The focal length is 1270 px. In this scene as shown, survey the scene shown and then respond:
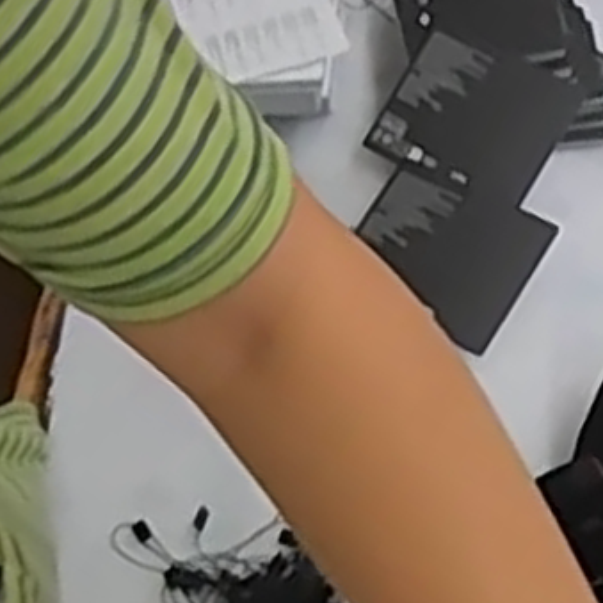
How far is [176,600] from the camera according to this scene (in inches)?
23.69

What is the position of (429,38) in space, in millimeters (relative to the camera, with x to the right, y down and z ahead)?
(74, -153, 725)

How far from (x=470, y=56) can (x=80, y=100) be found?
44.4 cm

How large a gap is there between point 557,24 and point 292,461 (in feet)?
1.47

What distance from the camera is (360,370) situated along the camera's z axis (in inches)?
14.07

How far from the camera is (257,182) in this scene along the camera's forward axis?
1.093 ft

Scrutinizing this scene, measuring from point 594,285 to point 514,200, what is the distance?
7.0 cm

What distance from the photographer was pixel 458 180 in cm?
69.6

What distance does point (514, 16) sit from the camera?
0.74 metres

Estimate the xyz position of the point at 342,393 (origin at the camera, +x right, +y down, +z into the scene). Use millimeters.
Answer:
(12, 25, 356)

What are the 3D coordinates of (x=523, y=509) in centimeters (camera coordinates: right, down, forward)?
(6.4, 5.9, 36.5)

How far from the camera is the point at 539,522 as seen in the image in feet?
1.21

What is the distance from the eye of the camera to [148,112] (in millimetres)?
314

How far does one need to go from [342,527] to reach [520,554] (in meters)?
0.05

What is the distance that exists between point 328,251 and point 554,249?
34.0 centimetres

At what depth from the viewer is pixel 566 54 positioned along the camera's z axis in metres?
0.72

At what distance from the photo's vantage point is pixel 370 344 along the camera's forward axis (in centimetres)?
36.0
